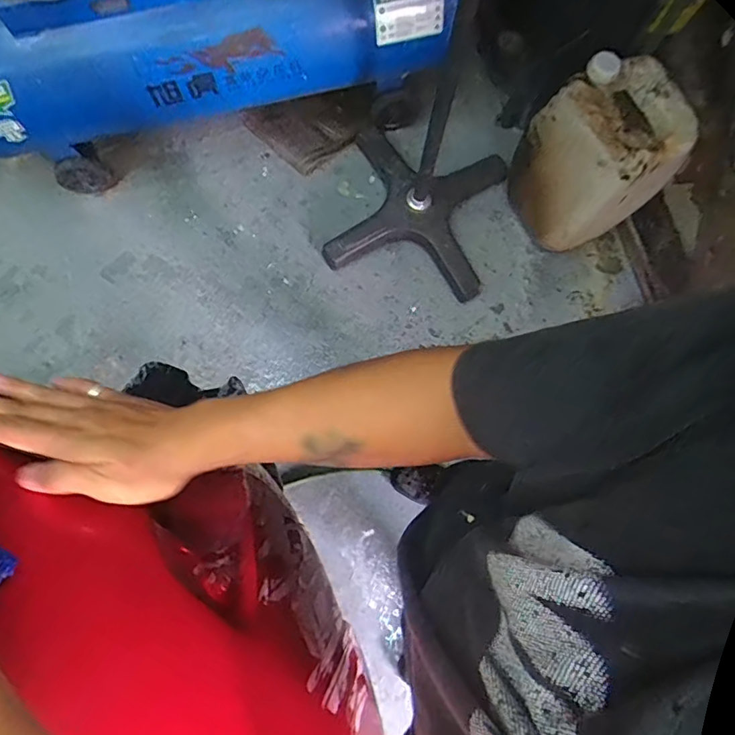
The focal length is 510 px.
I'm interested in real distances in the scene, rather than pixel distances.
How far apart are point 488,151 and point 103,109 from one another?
1.284m

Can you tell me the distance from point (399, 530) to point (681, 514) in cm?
119.6

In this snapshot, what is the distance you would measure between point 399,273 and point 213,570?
116.2cm

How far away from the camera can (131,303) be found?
1498mm

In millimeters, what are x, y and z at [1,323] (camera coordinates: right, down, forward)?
(-1042, -125, 1437)

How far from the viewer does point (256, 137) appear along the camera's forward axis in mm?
1596

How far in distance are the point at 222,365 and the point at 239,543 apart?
975mm

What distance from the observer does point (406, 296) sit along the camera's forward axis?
59.73 inches

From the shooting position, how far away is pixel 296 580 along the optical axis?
23.49 inches

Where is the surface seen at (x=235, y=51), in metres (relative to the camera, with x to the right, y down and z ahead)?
(-0.325, -0.776, 1.240)

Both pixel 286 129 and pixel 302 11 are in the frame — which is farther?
pixel 286 129

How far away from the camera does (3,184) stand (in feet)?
5.297

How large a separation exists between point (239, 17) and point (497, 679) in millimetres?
1429

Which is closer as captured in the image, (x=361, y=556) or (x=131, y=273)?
(x=361, y=556)

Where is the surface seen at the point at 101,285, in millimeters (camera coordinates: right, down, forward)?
(-793, -245, 1507)

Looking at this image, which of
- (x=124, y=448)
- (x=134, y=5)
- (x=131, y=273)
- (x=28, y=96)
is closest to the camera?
(x=124, y=448)

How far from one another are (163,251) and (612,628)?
157.5 cm

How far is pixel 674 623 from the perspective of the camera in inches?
8.19

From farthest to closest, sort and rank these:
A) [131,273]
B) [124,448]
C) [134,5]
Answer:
[131,273]
[134,5]
[124,448]

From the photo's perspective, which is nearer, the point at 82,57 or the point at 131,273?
the point at 82,57

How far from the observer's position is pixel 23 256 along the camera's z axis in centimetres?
150.4

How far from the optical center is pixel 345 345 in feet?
4.832

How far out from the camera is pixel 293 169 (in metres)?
1.623
